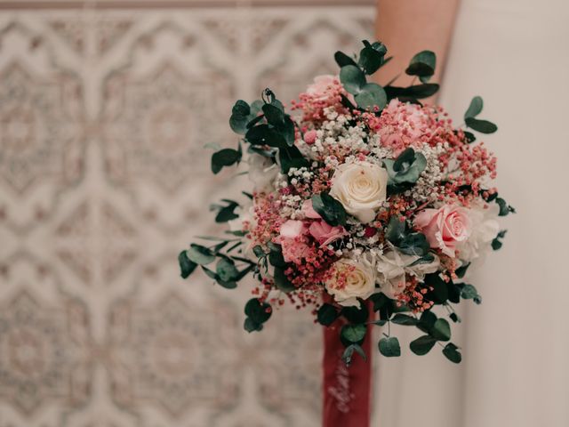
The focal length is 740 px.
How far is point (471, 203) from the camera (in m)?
0.64
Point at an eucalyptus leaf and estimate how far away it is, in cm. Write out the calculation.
Pixel: (329, 209)
Opposite edges: (313, 196), (345, 224)
Size in the image = sqrt((345 - 313)^2 + (224 - 196)^2) = 43 px
Real size: about 3.4 cm
Depth = focal length * real size / size in the image = 740 * 3.4 / 43 = 58.5 cm
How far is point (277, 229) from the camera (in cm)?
62.3
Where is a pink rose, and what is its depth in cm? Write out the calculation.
Pixel: (444, 227)
Opposite edges: (413, 221), (470, 231)
Size in the image = sqrt((470 - 413)^2 + (231 - 221)^2) = 58 px
Real size: about 4.7 cm
Depth = focal length * real size / size in the image = 740 * 4.7 / 58 = 60.0 cm
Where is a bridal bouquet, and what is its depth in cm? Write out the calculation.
Pixel: (357, 206)
Opposite edges: (181, 252), (493, 177)
Size in the image = sqrt((493 - 181)^2 + (252 - 177)^2) = 321 px
Real size: about 27.2 cm
Depth = focal length * real size / size in the image = 740 * 27.2 / 321 = 62.7 cm
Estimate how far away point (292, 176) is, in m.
0.64
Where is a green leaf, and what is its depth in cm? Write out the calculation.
Pixel: (412, 92)
Opposite edges: (387, 93), (438, 88)
Size in the image = sqrt((438 - 387)^2 + (93 - 88)^2) = 51 px
Real size: about 4.8 cm
Depth = focal length * real size / size in the image = 740 * 4.8 / 51 = 69.6 cm
